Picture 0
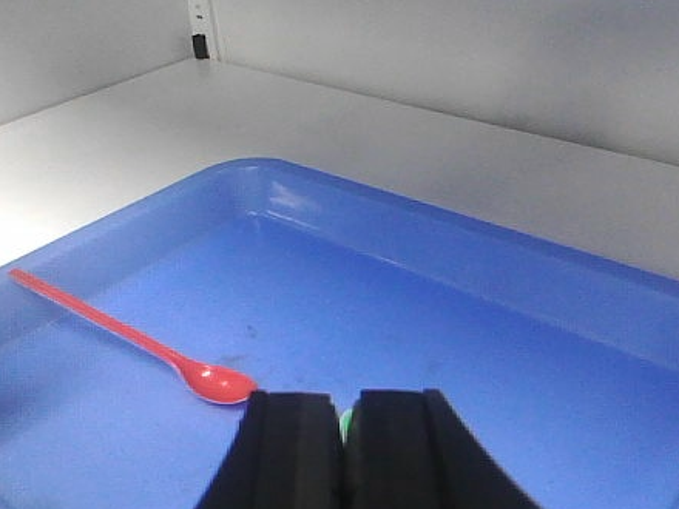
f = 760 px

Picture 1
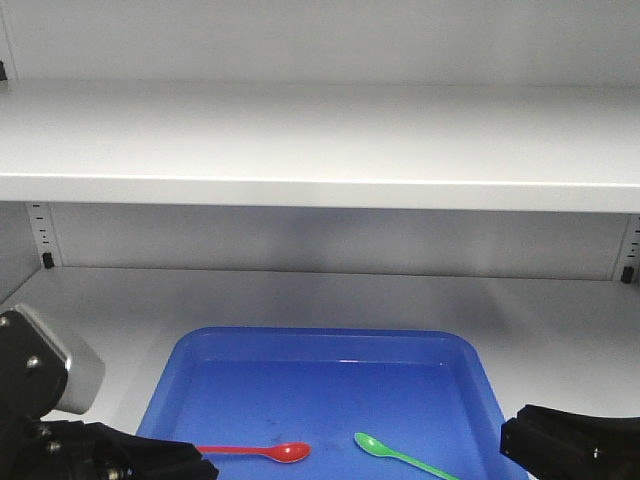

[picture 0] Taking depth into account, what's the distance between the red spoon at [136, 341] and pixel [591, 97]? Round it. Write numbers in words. Fourteen inches.
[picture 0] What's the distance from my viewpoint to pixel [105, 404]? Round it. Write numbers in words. Thirteen inches.
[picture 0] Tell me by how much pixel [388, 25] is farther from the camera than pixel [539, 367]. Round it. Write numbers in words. Eleven inches.
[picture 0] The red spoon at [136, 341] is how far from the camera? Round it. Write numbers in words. Fourteen inches.
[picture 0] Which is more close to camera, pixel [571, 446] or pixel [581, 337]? Pixel [571, 446].
